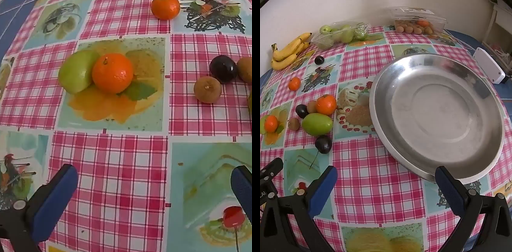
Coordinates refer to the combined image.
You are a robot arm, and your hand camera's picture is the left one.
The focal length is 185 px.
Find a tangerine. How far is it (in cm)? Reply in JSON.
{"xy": [113, 73], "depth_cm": 16.4}
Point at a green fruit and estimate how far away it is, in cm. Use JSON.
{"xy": [75, 74], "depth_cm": 17.0}
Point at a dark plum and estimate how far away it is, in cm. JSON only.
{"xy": [223, 68], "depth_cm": 16.2}
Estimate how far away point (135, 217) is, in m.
0.142
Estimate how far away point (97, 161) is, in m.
0.165
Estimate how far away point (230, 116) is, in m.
0.166
